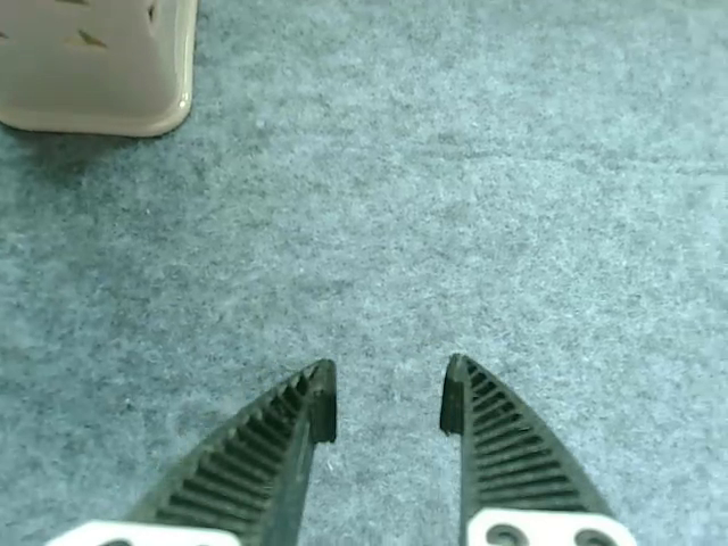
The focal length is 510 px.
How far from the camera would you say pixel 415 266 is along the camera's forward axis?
7.57 inches

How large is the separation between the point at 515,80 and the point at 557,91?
1.9cm

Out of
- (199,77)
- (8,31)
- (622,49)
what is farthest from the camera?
(622,49)

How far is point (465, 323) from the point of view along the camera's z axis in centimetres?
18.8

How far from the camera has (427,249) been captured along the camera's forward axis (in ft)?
0.64

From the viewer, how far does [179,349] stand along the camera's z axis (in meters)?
0.17

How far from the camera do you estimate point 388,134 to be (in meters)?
0.21

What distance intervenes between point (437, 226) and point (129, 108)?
11.8cm

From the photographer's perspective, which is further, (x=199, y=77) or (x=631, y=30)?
(x=631, y=30)

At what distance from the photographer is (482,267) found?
0.20 meters

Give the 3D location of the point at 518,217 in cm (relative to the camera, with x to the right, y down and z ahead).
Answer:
(5.6, -2.2, 20.4)

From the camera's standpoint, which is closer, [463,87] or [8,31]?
[8,31]

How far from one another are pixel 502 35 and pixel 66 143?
18.6 centimetres

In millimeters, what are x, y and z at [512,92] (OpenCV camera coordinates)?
(59, -79, 223)

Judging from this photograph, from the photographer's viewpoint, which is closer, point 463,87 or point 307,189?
point 307,189

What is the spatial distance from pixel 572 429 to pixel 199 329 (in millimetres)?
134

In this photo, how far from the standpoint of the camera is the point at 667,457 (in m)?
0.18

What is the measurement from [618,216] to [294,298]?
0.14 m

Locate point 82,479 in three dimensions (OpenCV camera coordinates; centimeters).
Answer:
(-9.0, 6.3, 15.8)

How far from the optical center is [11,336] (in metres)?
0.17

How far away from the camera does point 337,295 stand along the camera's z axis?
0.18 m

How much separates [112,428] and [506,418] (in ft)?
0.41

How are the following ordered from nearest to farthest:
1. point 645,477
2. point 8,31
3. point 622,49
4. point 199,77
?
point 8,31, point 645,477, point 199,77, point 622,49
